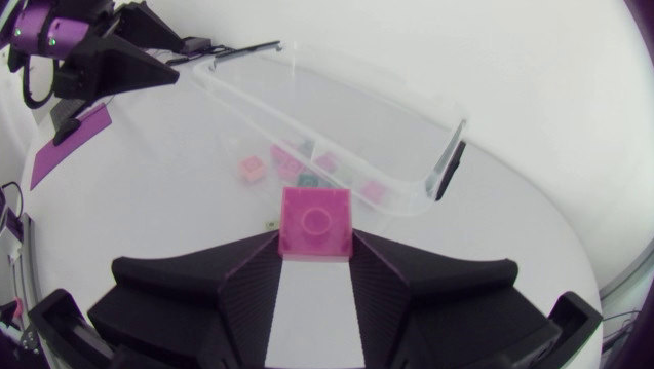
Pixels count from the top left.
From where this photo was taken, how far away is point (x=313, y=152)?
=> Looks like 14.2 cm.
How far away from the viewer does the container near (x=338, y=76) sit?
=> Around 29.5 cm.
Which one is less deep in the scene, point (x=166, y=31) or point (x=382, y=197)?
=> point (x=382, y=197)
